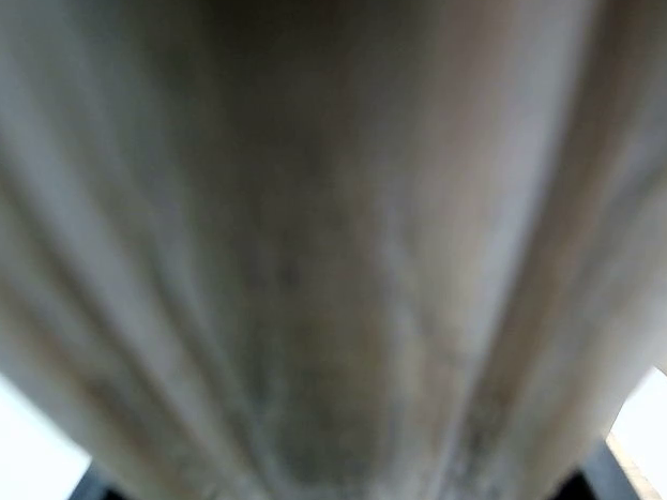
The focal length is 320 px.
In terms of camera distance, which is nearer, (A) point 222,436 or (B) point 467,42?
(B) point 467,42

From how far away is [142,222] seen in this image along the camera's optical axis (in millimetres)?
94

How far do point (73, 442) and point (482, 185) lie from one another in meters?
0.12

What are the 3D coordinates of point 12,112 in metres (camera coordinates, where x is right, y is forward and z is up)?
(-0.072, 0.077, 0.031)

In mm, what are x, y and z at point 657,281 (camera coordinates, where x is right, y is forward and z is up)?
(84, 79, -8)

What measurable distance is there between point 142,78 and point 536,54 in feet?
0.29

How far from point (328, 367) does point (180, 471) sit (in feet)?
0.17

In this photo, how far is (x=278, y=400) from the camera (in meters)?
0.09

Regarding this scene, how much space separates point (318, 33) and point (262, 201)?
0.127 feet

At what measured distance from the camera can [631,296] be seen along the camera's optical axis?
0.270ft

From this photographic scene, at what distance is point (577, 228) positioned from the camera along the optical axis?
8.3cm

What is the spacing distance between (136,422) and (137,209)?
63 mm

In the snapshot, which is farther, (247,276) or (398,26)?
(247,276)

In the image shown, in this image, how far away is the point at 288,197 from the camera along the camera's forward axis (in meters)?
0.08

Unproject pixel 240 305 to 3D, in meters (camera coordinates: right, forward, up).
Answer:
(-0.026, 0.093, -0.016)

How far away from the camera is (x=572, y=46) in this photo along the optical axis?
7.0 centimetres

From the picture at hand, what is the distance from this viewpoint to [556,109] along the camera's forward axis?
75mm

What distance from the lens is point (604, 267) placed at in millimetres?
84

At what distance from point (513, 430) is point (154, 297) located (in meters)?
0.11

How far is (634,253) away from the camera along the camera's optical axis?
8.1 centimetres
